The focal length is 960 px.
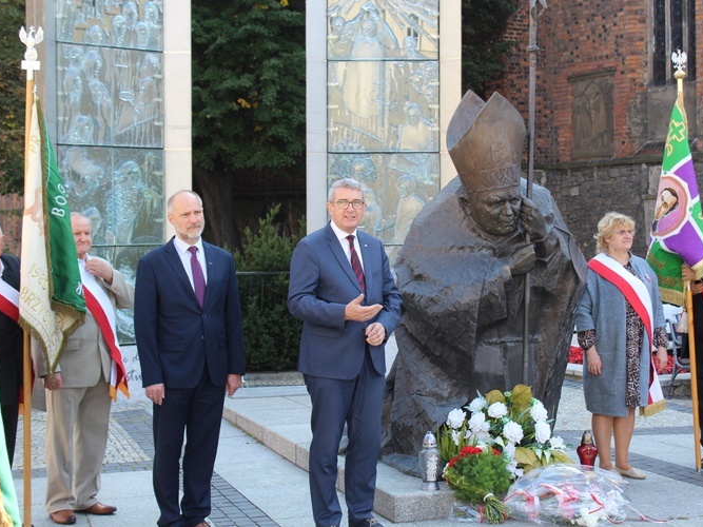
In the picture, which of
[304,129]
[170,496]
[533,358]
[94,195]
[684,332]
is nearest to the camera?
[170,496]

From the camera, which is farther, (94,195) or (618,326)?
(94,195)

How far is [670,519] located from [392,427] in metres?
1.77

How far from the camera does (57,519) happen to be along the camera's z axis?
5.61m

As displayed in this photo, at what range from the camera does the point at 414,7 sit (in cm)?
1260

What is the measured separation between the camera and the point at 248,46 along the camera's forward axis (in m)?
20.9

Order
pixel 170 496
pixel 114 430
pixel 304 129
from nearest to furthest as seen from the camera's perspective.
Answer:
pixel 170 496 → pixel 114 430 → pixel 304 129

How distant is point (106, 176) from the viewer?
1135cm

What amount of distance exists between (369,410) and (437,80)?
8302 mm

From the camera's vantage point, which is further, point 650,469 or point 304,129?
point 304,129

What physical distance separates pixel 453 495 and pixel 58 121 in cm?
742

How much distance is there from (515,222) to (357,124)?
6.77 meters

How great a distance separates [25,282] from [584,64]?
19.9 m

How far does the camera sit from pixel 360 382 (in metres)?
5.04

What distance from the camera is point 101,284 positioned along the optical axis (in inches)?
240

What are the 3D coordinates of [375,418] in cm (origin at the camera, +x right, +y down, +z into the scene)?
(13, 82, 508)

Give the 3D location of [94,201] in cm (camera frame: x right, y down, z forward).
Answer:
(-301, -72, 1129)

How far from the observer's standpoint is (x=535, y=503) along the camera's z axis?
17.7 ft

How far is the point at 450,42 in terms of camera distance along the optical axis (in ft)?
41.6

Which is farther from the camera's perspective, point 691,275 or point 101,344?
point 691,275

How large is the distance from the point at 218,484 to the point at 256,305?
608 centimetres

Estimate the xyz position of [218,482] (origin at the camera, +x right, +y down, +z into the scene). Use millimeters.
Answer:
(-943, 1553, 6832)

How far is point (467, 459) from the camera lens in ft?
18.1
